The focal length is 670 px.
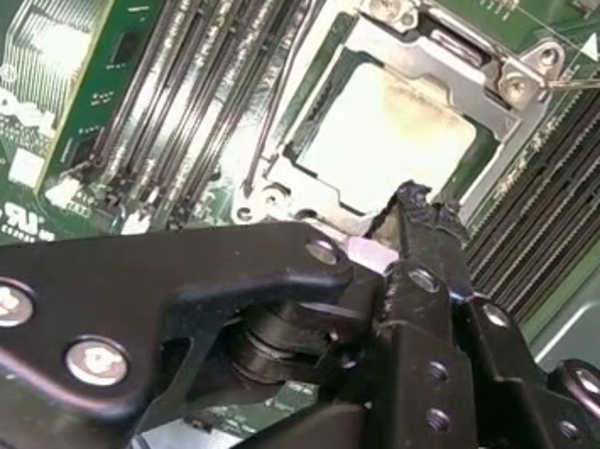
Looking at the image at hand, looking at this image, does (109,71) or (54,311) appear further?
(109,71)

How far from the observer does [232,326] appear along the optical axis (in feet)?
0.356

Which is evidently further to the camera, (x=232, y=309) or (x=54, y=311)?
(x=232, y=309)

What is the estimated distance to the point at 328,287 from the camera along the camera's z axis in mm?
109

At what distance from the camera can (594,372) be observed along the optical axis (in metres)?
0.117

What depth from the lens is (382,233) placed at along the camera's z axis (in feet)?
0.525

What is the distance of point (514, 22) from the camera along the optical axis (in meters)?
0.196

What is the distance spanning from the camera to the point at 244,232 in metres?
0.108

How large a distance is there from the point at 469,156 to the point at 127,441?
162mm

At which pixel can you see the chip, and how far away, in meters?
[381, 127], 0.206 meters

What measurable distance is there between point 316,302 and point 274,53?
0.116 meters

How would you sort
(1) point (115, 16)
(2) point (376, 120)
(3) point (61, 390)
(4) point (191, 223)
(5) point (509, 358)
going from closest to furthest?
(3) point (61, 390)
(5) point (509, 358)
(1) point (115, 16)
(2) point (376, 120)
(4) point (191, 223)

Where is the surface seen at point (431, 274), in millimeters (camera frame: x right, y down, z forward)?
(25, 10, 127)

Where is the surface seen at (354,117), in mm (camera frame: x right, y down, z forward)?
(17, -32, 205)

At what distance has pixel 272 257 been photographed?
0.345ft

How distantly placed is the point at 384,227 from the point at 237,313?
63mm

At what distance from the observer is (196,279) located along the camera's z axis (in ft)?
0.300

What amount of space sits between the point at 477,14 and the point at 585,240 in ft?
0.284

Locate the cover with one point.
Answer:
(450,51)
